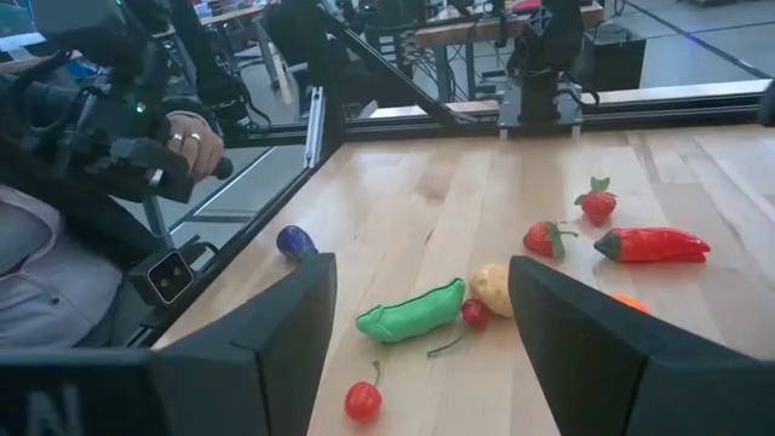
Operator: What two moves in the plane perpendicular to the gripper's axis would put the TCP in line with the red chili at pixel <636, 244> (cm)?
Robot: right 21.0, down 8.8
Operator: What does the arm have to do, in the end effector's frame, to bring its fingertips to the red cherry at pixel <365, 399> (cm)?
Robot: left 2.5, down 15.6, forward 11.0
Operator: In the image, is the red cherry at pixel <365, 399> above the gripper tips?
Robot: nope
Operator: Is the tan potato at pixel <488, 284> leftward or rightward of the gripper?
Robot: right
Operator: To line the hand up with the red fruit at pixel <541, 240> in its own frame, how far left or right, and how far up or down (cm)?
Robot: right 13.9, down 9.9
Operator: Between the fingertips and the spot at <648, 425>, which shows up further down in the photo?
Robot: the spot at <648, 425>
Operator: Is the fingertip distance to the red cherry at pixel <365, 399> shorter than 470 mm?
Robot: yep
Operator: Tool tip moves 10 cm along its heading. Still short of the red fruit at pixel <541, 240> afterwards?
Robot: yep
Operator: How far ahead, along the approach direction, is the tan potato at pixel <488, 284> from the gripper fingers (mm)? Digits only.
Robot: 185
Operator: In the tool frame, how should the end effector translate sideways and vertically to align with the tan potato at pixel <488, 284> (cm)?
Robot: right 7.4, down 11.0
